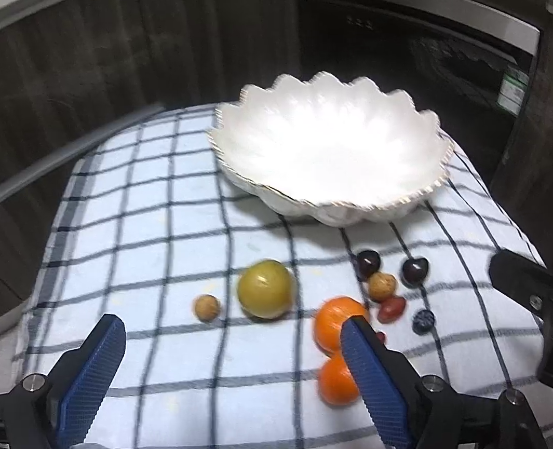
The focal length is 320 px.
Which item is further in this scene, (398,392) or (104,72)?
(104,72)

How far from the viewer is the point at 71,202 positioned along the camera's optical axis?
35.9 cm

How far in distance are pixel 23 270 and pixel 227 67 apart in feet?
2.463

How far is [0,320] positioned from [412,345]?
1.005 meters

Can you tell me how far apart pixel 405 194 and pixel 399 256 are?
78mm

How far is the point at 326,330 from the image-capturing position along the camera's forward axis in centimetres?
22.5

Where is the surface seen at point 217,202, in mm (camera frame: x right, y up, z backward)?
(-67, 25, -362)

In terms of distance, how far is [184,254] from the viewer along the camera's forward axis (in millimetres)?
311

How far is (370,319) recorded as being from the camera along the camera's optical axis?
25.9cm

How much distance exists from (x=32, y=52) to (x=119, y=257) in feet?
1.554

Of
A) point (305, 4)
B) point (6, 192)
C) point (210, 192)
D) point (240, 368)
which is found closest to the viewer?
point (240, 368)

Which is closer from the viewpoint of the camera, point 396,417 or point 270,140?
point 396,417

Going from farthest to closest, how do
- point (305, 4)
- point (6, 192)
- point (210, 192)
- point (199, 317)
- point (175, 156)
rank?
point (305, 4), point (6, 192), point (175, 156), point (210, 192), point (199, 317)

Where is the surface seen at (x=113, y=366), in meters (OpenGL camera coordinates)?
(-0.052, -0.046, -0.086)

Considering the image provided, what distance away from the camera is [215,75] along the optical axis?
28.46 inches

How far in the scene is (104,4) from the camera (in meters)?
0.446

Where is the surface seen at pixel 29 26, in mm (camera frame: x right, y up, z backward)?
(-434, 377, -368)

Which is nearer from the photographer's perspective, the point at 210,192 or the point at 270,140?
the point at 210,192

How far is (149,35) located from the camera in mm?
553

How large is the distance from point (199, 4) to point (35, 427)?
30.26 inches

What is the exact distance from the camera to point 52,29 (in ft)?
1.332

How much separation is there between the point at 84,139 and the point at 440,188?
678 mm

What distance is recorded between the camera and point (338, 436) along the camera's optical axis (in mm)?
192
